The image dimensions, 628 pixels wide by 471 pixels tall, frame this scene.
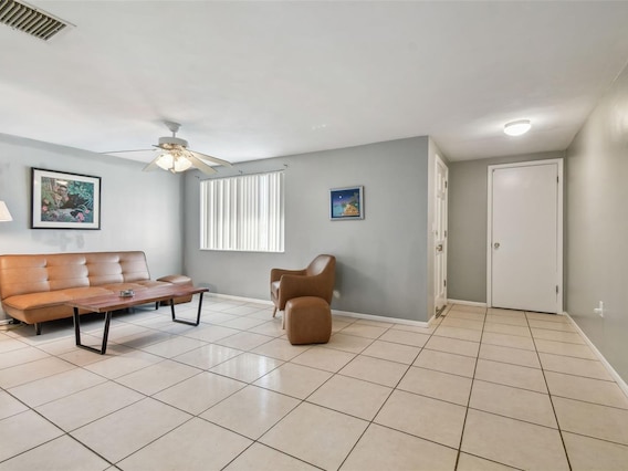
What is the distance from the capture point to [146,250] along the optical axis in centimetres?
569

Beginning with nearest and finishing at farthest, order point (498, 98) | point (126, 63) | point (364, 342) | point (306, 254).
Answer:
point (126, 63)
point (498, 98)
point (364, 342)
point (306, 254)

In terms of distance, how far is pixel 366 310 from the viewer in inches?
171

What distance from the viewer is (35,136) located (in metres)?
4.17

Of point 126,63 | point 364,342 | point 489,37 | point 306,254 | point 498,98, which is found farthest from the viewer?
point 306,254

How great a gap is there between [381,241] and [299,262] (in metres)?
1.39

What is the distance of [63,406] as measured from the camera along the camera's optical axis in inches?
84.1

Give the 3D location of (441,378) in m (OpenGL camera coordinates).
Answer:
(1.02, -1.15, -2.51)

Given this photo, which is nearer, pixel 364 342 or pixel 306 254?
pixel 364 342

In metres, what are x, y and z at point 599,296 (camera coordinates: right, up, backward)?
(2.63, -0.56, -2.86)

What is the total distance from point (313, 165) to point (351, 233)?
1.22 m

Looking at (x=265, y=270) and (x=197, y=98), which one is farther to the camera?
(x=265, y=270)

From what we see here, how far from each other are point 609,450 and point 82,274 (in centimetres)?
566

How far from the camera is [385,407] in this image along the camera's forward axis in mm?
2097

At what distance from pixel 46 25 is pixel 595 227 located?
182 inches

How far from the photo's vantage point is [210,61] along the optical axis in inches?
90.9

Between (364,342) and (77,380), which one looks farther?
(364,342)

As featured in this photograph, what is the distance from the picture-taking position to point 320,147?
4.57 m

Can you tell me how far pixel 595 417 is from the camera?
6.43 feet

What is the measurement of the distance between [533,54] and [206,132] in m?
3.36

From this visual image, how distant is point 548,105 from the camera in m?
2.99

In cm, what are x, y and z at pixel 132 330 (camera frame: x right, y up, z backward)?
(-220, -115, -386)

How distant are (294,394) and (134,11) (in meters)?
2.61
